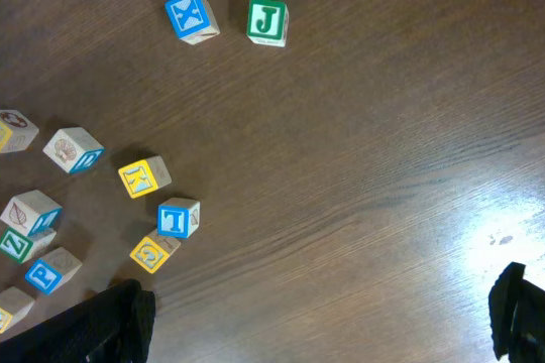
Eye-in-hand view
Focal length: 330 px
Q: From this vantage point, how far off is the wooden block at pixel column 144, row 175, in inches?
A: 12.1
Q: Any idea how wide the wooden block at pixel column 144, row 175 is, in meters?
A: 0.040
